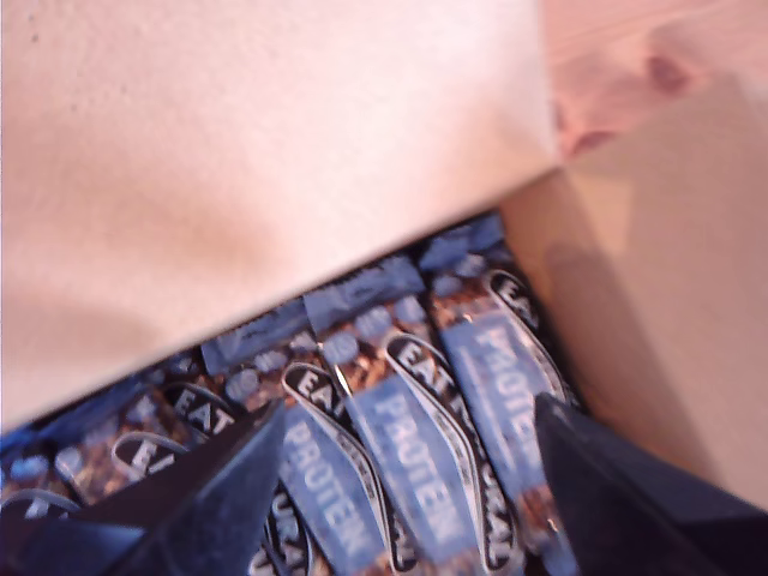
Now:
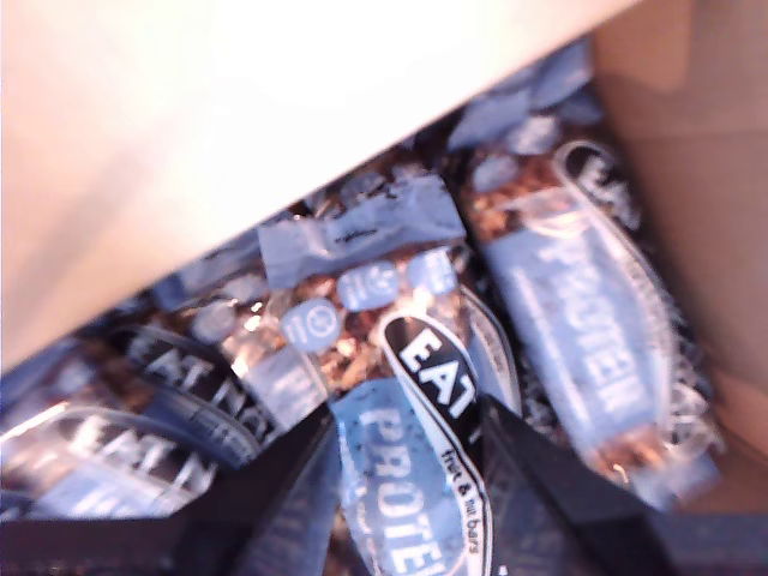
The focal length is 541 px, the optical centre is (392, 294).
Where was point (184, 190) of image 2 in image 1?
[291, 249]
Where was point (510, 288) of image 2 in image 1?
[459, 362]
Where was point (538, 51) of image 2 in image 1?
[468, 201]
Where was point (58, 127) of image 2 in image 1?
[246, 210]
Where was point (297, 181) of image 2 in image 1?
[346, 252]
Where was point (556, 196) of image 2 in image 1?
[485, 302]
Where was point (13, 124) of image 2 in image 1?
[228, 205]
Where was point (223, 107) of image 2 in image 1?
[320, 210]
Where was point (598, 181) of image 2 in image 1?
[511, 295]
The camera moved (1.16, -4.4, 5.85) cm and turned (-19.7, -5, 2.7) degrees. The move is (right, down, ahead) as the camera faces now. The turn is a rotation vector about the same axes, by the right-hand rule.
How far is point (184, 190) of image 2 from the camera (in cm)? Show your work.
In image 1: (291, 249)
Lens distortion: small
Corrected for the turn = (291, 249) rotated by (19.7, 5, -2.7) degrees = (326, 54)
Shift in x = 326 - 184 = 142 px
Pixels from centre = 326 - 392 = -66 px
Depth = (focal length × move right - pixels from centre × move ahead) / shift = (541 × 1.16 - (-66) × 5.85) / 142 = (627.56 - (-386.1)) / 142 = 1013.66 / 142 = 7.1 cm
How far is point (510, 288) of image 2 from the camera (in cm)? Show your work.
In image 1: (459, 362)
Lens distortion: small
Corrected for the turn = (459, 362) rotated by (19.7, 5, -2.7) degrees = (508, 169)
Shift in y = 169 - 288 = -119 px
Pixels from centre = 169 - 294 = -125 px
Depth = (focal length × move down - pixels from centre × move ahead) / shift = (541 × (-4.4) - (-125) × 5.85) / (-119) = (-2380.4 - (-731.25)) / (-119) = -1649.15 / (-119) = 13.9 cm
